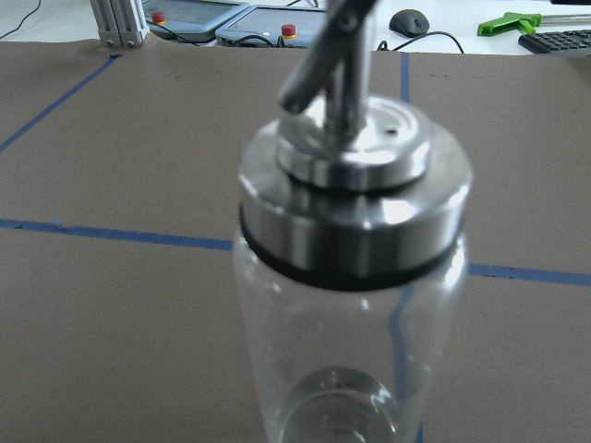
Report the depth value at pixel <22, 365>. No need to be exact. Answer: 0.24 meters.
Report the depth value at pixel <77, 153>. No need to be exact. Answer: 0.41 meters.
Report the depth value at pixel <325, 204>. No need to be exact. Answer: 0.13 meters.
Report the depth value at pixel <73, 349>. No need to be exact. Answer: 0.25 meters.
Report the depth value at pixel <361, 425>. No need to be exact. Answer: 0.18 meters.
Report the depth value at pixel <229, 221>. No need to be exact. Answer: 0.33 meters.
